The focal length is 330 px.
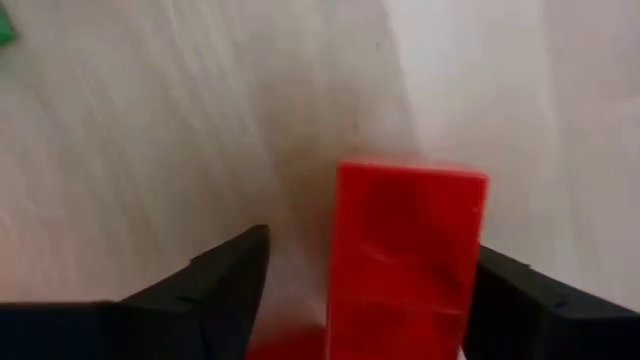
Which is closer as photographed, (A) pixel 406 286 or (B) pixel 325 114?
(A) pixel 406 286

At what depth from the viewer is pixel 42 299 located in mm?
114

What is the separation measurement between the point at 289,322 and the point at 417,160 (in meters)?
0.075

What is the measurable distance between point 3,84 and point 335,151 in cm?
10.6

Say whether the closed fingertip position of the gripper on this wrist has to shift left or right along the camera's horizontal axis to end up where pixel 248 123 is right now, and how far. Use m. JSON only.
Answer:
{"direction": "left", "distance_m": 0.034}

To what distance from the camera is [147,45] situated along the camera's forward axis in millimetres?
98

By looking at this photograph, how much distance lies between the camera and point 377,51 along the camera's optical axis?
10.2 cm

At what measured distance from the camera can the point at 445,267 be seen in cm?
7.3

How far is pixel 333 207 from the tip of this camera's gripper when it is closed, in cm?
1.1

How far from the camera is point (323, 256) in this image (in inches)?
4.49

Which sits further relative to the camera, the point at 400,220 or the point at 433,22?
the point at 433,22

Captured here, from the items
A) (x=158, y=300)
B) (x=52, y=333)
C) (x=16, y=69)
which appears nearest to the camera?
(x=52, y=333)

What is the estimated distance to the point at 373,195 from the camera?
0.236 ft

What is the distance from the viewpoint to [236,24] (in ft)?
0.323

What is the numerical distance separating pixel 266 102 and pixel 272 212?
0.121 feet

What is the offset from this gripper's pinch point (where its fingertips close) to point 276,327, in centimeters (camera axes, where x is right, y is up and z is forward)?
(-2.7, -3.6, 1.0)

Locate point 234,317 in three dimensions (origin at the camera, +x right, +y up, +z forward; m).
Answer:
(-0.020, -0.032, 0.075)

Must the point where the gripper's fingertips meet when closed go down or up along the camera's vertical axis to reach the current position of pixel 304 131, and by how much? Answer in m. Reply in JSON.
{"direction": "up", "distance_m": 0.035}

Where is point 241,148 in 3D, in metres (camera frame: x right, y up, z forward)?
(-0.026, 0.011, 0.106)

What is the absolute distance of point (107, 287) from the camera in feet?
0.373

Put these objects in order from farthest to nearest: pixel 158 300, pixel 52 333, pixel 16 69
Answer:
pixel 16 69 → pixel 158 300 → pixel 52 333

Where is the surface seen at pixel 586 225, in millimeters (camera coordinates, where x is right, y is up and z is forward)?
(98, -16, 117)

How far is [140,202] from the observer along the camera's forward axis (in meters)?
0.108

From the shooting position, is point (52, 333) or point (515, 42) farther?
point (515, 42)

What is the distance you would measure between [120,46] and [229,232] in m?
0.068

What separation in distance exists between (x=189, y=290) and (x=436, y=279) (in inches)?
2.09
